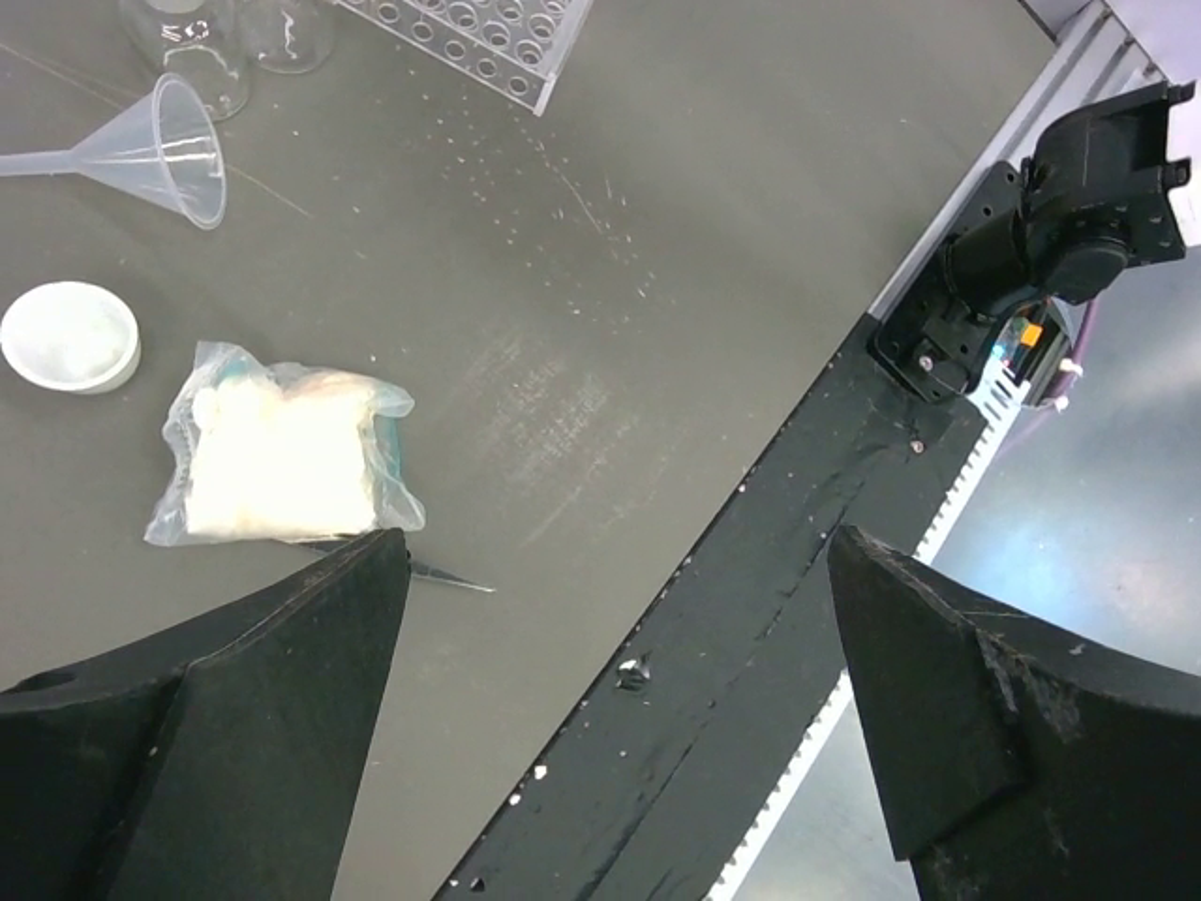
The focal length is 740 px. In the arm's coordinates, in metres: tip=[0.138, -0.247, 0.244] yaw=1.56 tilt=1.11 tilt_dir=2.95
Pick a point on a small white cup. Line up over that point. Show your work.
Small white cup: pixel (68, 333)
Spot straight below the gripper: (465, 583)
Error right in the picture ≈ -0.169 m
Error up in the picture ≈ 0.096 m
Picture right, in the arm's axes = (cos(yaw), sin(yaw)) = (cos(1.56), sin(1.56)) = (0.011, 1.000)
Picture up, in the arm's axes = (-sin(yaw), cos(yaw)) = (-1.000, 0.011)
Move = error right × picture right + error up × picture up = -0.169 × (0.011, 1.000) + 0.096 × (-1.000, 0.011) = (-0.098, -0.168) m
Goal = tip + move = (0.138, -0.247) + (-0.098, -0.168) = (0.040, -0.415) m
Length of the move = √((-0.098)² + (-0.168)²) = 0.194 m
Lined up before the move (within 0.02 m)? 0.194 ≥ 0.02, so no
